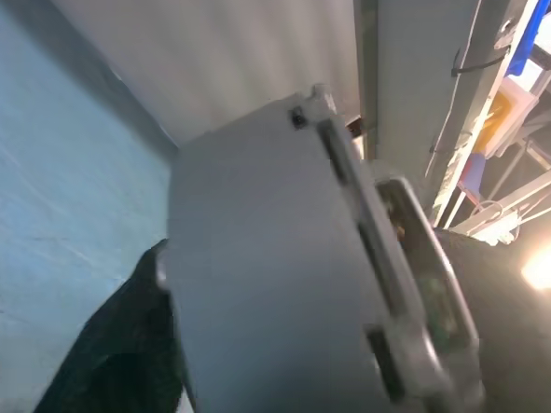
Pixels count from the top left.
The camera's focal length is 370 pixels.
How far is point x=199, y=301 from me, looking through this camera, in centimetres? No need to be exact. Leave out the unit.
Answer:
6
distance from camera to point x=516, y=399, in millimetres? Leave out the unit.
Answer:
62
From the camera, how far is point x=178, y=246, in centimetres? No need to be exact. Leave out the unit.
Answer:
7
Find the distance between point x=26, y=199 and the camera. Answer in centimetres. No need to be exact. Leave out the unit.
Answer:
22
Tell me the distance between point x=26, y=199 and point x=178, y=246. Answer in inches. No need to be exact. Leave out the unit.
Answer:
8
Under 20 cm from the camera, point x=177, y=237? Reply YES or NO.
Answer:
YES.
